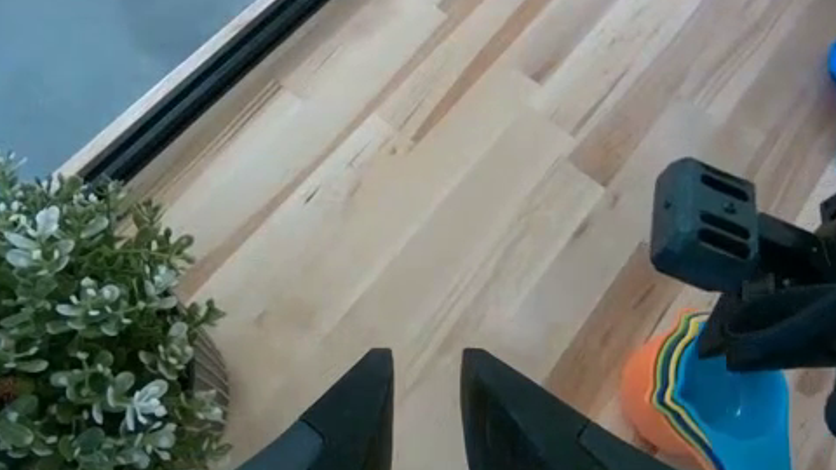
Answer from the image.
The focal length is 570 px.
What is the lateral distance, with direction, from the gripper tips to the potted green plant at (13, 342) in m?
left 0.121 m
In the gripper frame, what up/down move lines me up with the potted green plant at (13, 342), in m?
down 0.020 m
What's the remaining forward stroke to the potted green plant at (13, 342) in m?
0.055 m
